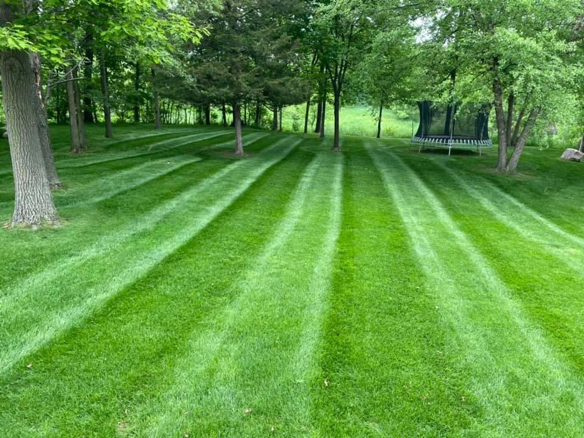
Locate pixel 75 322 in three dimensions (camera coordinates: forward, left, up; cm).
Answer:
(336, 193, -92)

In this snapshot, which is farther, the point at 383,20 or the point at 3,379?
the point at 383,20

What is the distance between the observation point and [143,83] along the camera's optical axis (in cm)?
2556

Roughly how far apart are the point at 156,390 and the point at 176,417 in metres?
0.30

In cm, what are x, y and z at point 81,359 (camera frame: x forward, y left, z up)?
(291, 162, -108)

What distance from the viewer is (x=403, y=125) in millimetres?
34000

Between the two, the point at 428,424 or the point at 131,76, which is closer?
the point at 428,424

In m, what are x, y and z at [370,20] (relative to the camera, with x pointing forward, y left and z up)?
(15.12, -3.16, 7.97)

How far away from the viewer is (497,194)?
9766 millimetres

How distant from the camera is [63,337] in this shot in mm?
3141

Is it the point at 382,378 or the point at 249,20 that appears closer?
the point at 382,378

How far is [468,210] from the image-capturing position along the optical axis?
320 inches

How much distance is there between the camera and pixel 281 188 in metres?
9.20

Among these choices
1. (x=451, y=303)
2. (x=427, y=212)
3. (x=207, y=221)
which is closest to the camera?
(x=451, y=303)

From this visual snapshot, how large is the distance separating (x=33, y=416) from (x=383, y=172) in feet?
36.6

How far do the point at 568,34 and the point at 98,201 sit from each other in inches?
511

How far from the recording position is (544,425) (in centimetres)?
253

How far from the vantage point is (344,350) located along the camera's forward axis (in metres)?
3.19

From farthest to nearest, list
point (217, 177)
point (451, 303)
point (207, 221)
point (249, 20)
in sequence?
point (249, 20) → point (217, 177) → point (207, 221) → point (451, 303)

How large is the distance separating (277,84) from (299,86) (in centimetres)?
87

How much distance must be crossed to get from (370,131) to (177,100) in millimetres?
21468

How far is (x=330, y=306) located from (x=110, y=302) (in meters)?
2.20

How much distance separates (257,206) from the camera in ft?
24.8
